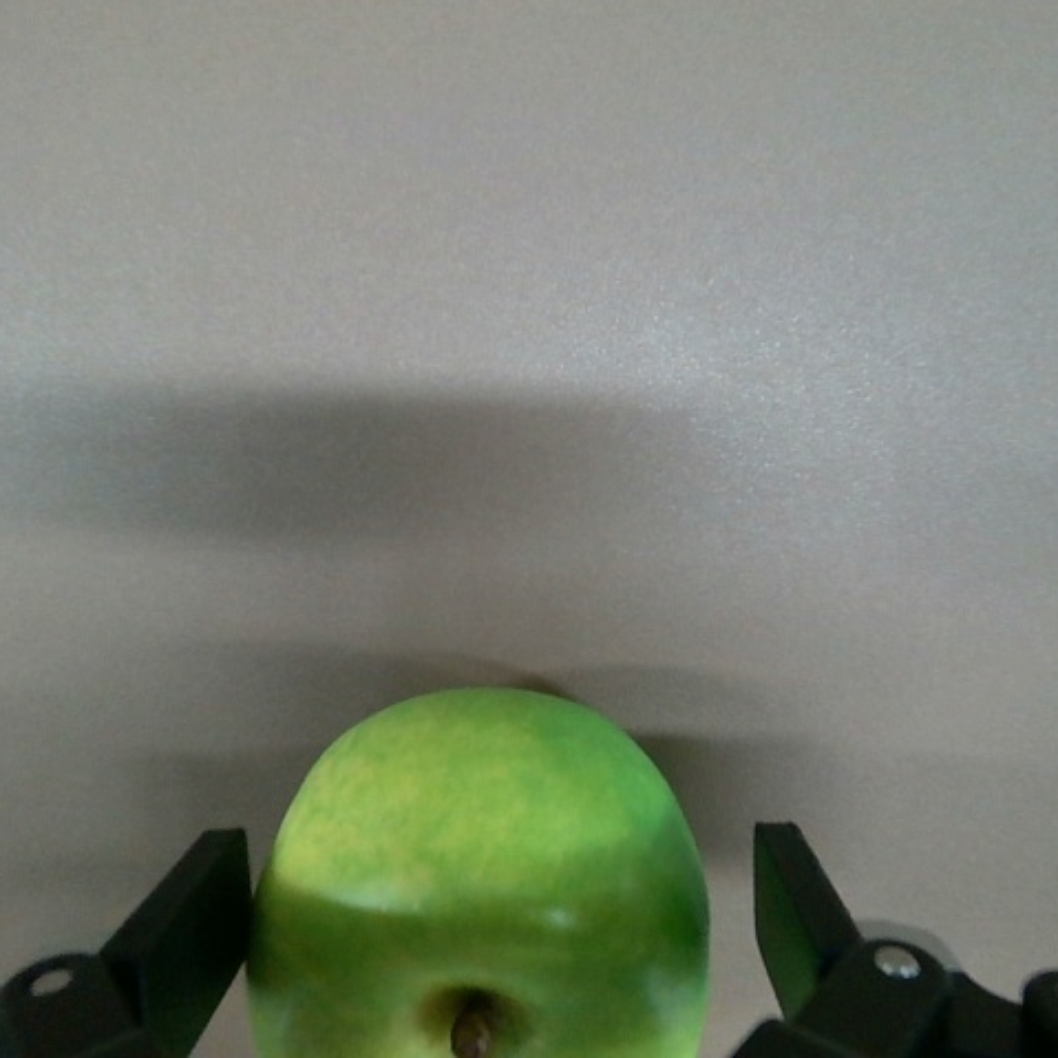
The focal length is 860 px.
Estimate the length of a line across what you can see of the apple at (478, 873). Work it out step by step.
Real size ≈ 7.2 cm
Endpoints: (263, 873), (703, 873)
Size in pixels = 703 - 263 = 440 px
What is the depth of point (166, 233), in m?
0.174
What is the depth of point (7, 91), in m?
0.171
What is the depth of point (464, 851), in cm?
12.8
